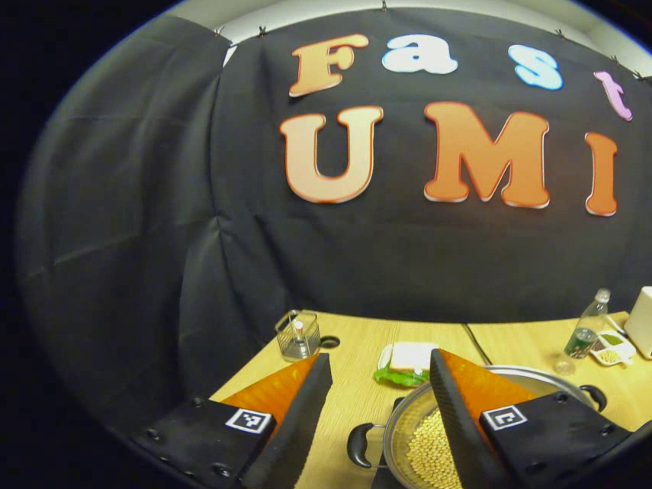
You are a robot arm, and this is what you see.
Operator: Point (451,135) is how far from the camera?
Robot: around 41.4cm
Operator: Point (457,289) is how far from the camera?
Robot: around 52.4cm
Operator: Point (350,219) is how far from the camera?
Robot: around 57.9cm
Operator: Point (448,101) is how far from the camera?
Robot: around 39.4cm
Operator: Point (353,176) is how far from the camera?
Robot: around 53.9cm
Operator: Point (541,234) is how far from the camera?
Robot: around 38.8cm
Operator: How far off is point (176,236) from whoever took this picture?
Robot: around 68.8cm
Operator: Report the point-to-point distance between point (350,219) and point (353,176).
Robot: around 11.7cm
